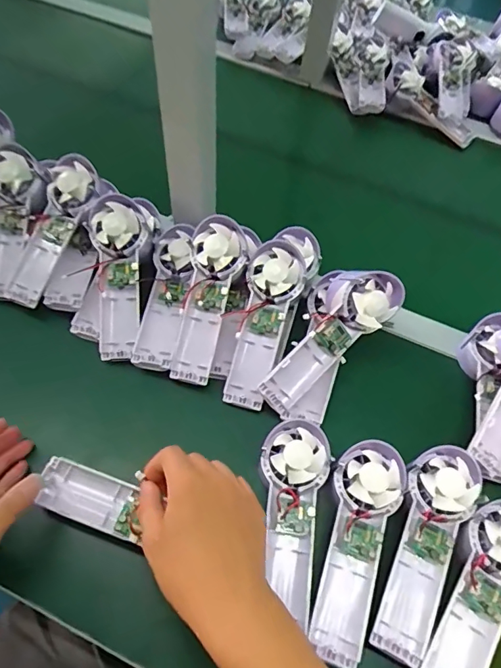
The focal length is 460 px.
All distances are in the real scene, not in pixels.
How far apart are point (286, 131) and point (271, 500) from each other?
26.90 inches

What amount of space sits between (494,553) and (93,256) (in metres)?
0.49

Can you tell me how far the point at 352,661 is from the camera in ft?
1.14

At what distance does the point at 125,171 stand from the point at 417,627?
32.50 inches

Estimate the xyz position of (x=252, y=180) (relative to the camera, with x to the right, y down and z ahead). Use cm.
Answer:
(0.5, -31.4, 93.1)

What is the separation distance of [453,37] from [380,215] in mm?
397

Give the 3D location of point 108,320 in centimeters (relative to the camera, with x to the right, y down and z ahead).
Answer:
(-14.9, -1.4, 48.0)

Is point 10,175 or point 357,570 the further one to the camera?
point 10,175

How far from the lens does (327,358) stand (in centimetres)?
46.5

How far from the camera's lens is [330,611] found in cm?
37.1

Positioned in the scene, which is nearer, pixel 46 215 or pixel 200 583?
pixel 200 583

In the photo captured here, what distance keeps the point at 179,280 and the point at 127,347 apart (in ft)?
0.31

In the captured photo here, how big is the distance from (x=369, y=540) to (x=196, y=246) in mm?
326

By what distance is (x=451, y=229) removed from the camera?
2.381 ft

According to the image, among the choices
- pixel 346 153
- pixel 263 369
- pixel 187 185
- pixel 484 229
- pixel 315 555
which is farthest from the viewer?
pixel 346 153

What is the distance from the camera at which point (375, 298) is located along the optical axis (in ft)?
1.47

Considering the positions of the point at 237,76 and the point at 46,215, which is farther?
the point at 237,76

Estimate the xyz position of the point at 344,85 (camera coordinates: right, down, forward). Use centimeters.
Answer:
(16.1, -42.7, 78.5)

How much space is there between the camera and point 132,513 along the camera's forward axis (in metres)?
0.38

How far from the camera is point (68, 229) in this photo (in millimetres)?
500

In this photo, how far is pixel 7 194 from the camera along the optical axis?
0.51m

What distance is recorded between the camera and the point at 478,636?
36.8cm

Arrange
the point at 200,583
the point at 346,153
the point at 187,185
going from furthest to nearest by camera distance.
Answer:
the point at 346,153
the point at 187,185
the point at 200,583
